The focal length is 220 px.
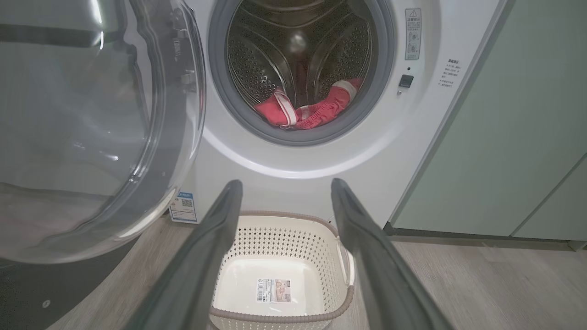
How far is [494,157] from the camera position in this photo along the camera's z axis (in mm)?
547

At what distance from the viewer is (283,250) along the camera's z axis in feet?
2.107

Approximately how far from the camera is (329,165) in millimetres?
562

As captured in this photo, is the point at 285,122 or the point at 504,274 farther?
the point at 504,274

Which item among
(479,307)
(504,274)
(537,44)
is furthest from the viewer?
(504,274)

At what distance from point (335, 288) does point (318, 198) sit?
0.726ft

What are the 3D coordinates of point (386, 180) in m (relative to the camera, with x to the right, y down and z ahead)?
(0.236, 0.015, 0.569)

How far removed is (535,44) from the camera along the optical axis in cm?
39.6

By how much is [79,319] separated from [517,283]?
4.055 ft

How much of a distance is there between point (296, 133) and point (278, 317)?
380mm

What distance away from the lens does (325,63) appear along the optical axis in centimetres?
49.4

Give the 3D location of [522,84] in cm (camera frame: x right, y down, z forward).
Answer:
(47.4, -18.7, 44.1)

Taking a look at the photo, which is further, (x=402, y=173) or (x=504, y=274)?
(x=504, y=274)

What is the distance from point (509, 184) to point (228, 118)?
768 millimetres

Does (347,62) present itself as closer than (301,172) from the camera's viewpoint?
Yes

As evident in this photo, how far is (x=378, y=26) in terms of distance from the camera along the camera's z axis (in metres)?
0.392

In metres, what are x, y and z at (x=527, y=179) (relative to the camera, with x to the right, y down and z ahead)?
(0.649, 0.015, 0.593)

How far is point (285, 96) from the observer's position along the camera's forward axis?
1.845 ft

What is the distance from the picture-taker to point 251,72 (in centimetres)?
50.2

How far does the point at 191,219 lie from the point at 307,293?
395 mm

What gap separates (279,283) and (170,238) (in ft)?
1.168

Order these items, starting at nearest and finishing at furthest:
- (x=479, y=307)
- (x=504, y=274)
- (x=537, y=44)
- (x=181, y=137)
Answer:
(x=181, y=137), (x=537, y=44), (x=479, y=307), (x=504, y=274)

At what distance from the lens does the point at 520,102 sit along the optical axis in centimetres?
46.4
